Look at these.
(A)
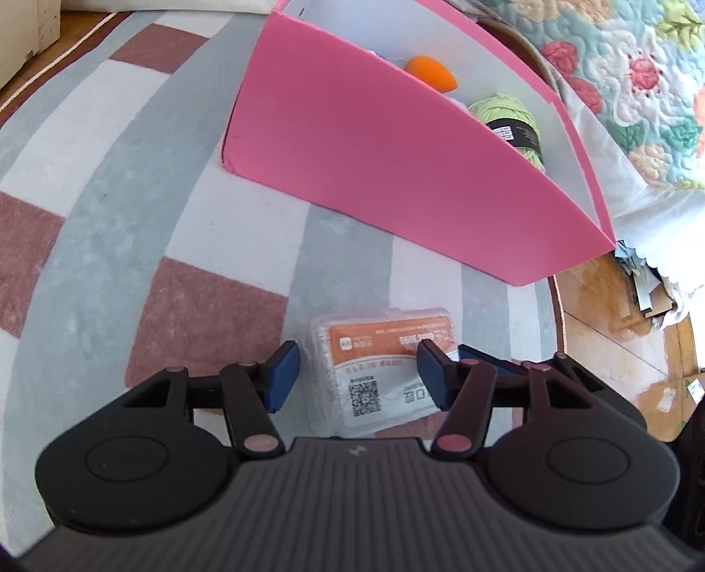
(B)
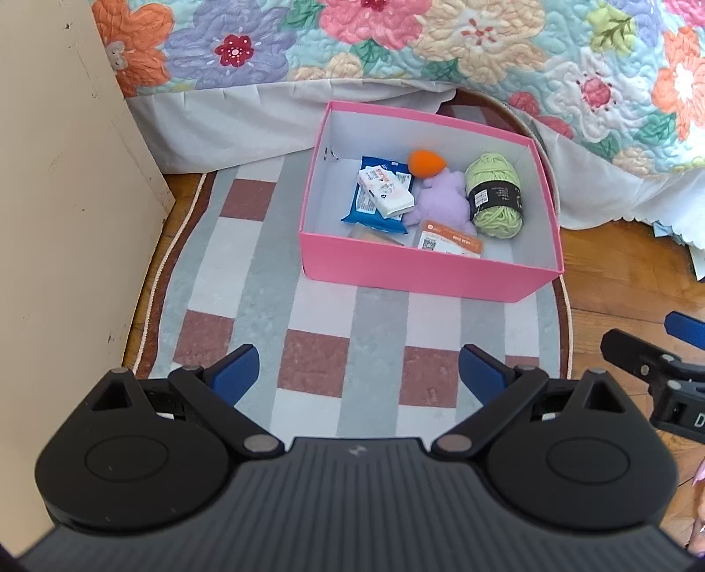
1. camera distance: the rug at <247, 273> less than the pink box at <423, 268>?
nope
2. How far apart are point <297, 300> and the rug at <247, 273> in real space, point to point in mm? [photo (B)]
74 mm
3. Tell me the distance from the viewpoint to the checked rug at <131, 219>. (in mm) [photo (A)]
144 mm
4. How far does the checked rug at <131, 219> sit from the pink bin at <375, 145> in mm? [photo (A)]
134 mm
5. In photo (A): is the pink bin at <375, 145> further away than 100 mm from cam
yep
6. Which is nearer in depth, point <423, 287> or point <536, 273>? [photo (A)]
point <423, 287>
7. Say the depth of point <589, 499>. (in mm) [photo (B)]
36 mm
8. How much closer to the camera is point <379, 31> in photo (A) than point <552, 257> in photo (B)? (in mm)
69 mm
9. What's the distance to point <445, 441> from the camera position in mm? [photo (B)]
60 mm
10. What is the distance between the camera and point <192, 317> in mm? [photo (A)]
145 mm
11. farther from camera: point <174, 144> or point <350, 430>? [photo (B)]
point <174, 144>
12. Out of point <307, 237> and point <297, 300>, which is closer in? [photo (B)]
point <307, 237>
